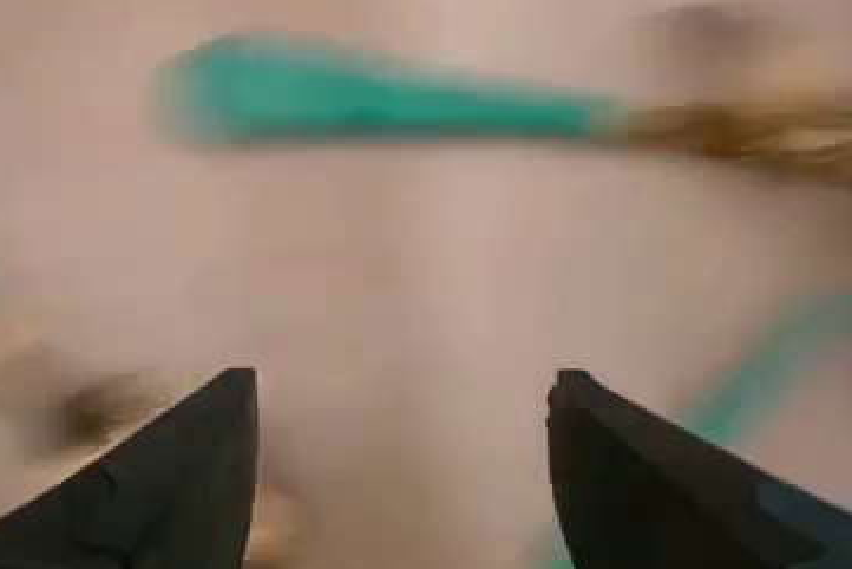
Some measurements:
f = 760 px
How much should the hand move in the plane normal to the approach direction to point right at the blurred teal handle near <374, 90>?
The in-plane displacement from the gripper axis to the blurred teal handle near <374, 90> amounts to 0.1 cm to the left and 3.4 cm up.

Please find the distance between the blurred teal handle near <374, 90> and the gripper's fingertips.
About 8.1 cm from the blurred teal handle near <374, 90>.

